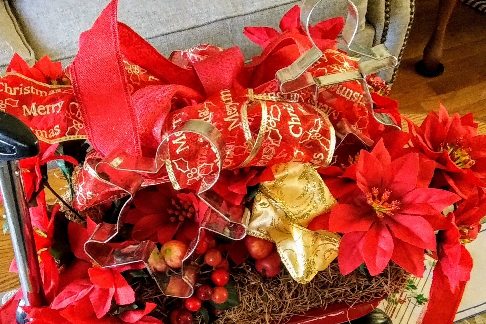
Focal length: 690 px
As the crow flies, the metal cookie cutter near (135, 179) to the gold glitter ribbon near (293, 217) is six inches.
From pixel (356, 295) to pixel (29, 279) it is twelve inches.
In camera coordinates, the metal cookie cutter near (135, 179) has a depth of twenty-three inches.
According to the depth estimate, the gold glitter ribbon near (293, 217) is twenty-four inches from the camera.
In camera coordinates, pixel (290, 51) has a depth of twenty-five inches.
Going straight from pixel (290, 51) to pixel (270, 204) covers six inches.
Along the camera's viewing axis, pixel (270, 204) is twenty-four inches out.
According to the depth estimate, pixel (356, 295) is twenty-six inches from the camera.
